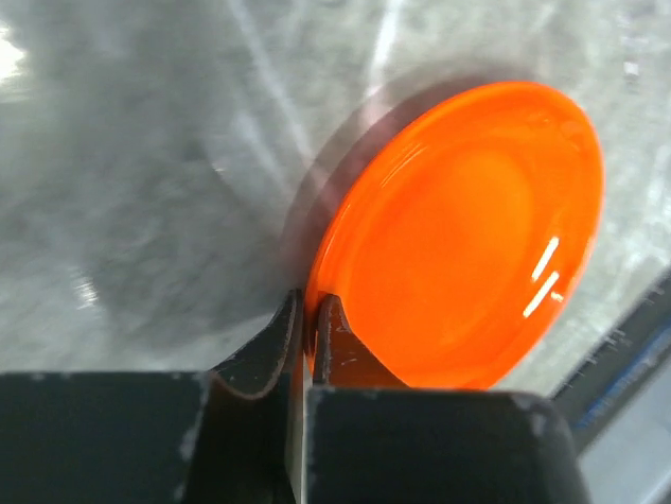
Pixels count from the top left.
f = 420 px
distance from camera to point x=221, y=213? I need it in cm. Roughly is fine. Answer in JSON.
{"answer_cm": 13}
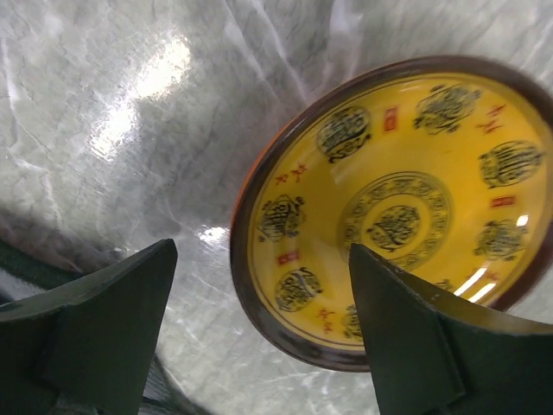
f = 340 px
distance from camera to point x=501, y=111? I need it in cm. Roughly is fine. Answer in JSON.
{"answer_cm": 13}
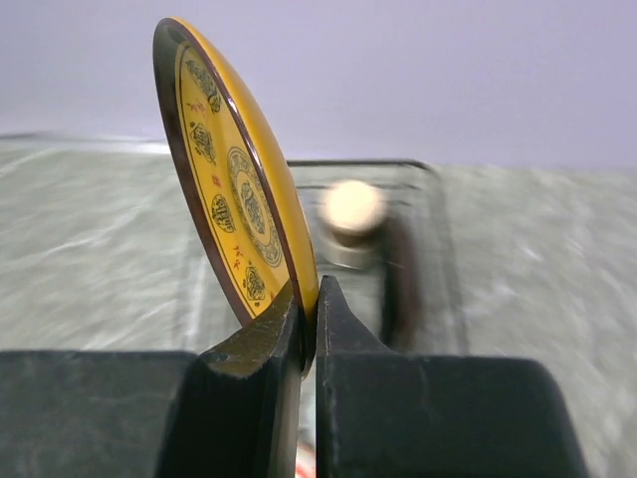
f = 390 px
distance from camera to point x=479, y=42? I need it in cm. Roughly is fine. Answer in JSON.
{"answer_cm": 41}
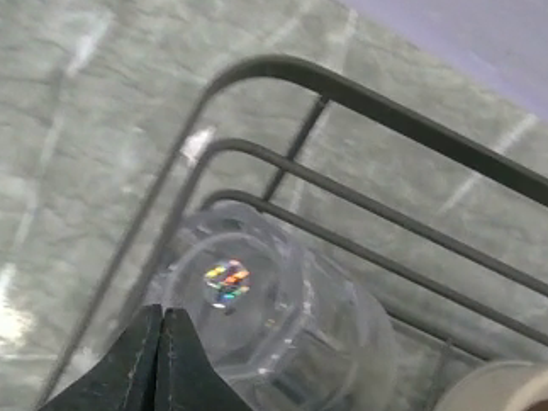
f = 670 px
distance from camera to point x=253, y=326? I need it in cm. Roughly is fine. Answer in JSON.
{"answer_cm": 17}
